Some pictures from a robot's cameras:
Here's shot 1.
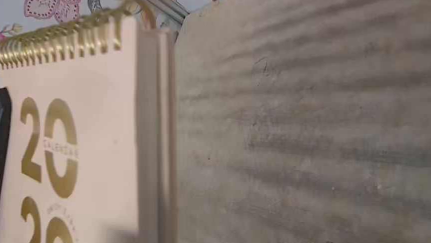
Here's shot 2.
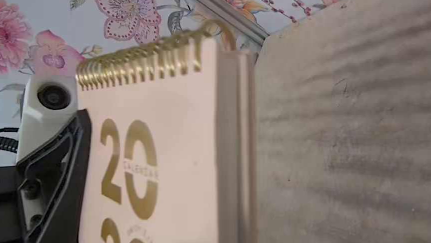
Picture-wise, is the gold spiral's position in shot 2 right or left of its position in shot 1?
Right.
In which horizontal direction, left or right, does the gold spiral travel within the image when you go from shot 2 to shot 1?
Left.
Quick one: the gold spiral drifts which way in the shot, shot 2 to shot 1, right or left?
Left.
